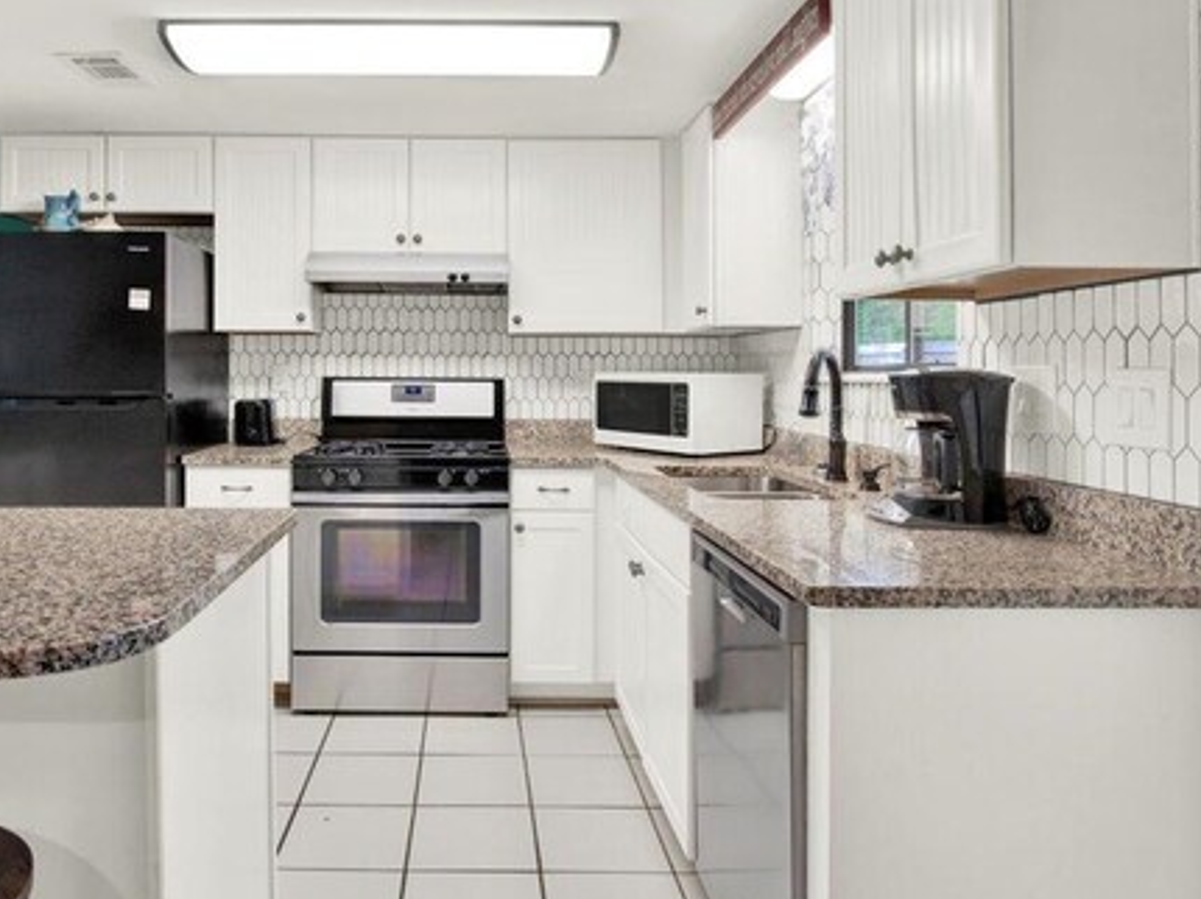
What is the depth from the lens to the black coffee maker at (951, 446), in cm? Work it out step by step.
Edges: (950, 368), (950, 522)
Actual span across the line of sight ≈ 31.3 cm
Span in pixels = 522 - 368 = 154 px
Focal length ≈ 900 px
Distance = focal length × actual span / span in pixels = 900 × 31.3 / 154 = 182.9 cm
